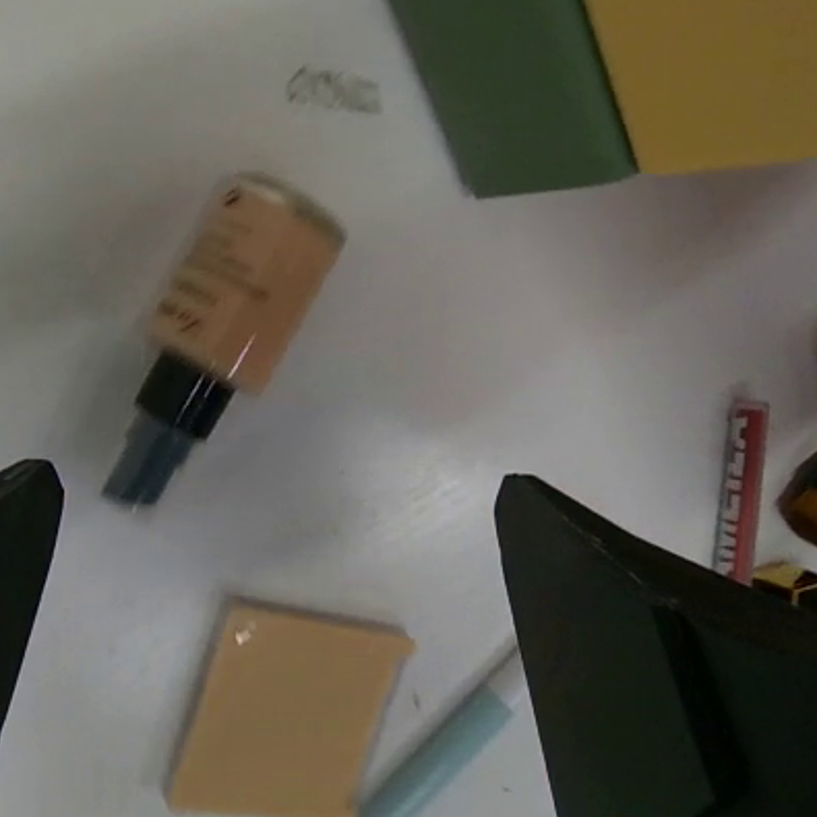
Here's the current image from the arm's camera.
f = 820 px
Are the gripper fingertips closer than 4 inches to the foundation bottle at x=240, y=296? Return JSON. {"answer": true}
State the distance between the gripper fingertips and the tan compact at x=286, y=710. Use inches. Return JSON. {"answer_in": 5.3}
am i left of the blue pencil at x=435, y=762
Return JSON. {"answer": true}
how far away is the blue pencil at x=435, y=762 from the camera in this shot
Use inches. Return JSON. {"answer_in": 11.3}
